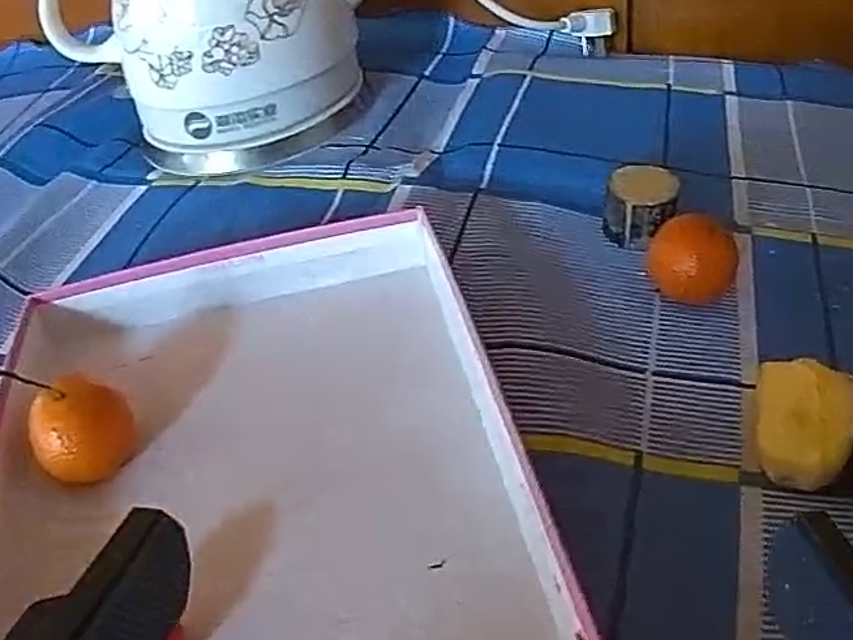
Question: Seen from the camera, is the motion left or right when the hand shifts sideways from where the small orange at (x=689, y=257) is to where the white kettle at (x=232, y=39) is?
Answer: Left

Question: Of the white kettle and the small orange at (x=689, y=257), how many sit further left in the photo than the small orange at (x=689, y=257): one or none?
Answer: One

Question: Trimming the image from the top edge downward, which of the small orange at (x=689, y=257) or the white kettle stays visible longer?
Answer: The small orange

